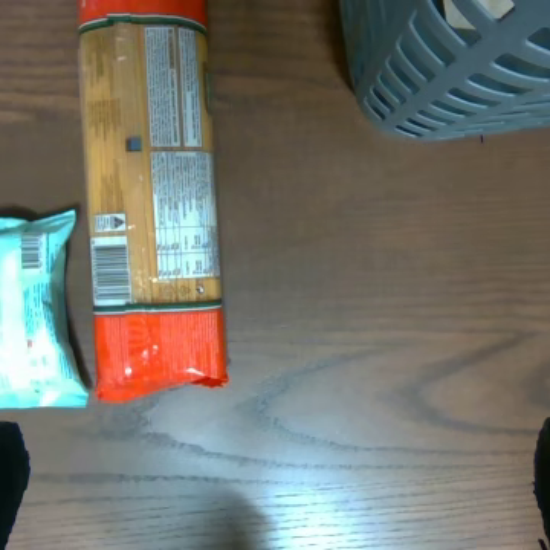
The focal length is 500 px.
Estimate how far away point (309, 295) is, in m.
0.353
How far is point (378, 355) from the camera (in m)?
0.357
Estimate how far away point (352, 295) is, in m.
0.354
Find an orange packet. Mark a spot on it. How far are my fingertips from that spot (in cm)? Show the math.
Where the fingertips would meet: at (255, 451), depth ≈ 9.5 cm
Orange packet: at (150, 199), depth ≈ 31.0 cm
Ahead = object depth - fingertip depth = 31.0 - 9.5 = 21.5 cm
Right of the fingertips ≈ -6.7 cm
Down from the fingertips ≈ -8.1 cm
Distance = √(ahead² + right² + down²) = √(21.5² + (-6.7)² + (-8.1)²) = 23.9 cm
